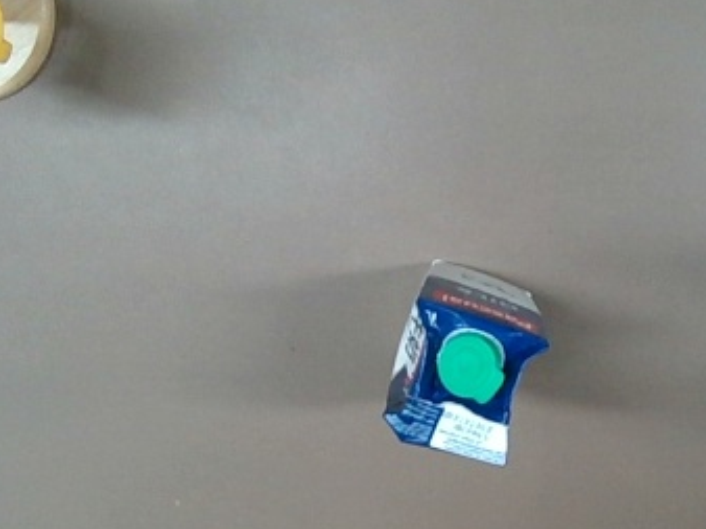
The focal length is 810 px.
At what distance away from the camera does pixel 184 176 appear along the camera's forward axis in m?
0.607

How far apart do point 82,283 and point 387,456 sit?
258mm

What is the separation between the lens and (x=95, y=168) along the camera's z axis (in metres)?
0.615

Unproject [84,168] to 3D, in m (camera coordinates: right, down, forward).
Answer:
(-0.189, -0.067, 0.616)

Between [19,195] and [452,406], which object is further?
[19,195]

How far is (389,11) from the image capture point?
0.574m

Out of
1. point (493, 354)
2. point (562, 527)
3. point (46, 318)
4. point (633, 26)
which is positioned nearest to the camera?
point (493, 354)

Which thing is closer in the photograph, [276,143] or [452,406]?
[452,406]

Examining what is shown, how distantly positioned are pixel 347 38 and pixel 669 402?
347 mm

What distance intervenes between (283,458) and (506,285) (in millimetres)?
217

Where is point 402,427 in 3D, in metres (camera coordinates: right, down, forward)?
(0.025, 0.082, 0.401)

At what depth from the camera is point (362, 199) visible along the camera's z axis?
589mm

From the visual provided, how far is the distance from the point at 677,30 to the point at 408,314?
0.272 metres

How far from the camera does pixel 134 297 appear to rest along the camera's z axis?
2.037ft

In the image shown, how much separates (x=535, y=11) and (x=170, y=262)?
31.3cm

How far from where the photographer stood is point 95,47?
60.6 centimetres

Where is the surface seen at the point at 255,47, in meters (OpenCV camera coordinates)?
(-0.065, -0.149, 0.590)

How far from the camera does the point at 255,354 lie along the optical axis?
0.612 meters

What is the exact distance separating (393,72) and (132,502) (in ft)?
1.245

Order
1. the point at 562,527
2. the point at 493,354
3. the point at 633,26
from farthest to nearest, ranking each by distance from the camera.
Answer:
1. the point at 562,527
2. the point at 633,26
3. the point at 493,354

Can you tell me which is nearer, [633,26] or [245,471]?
[633,26]

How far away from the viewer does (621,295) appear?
1.861 ft

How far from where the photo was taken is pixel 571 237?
22.40 inches
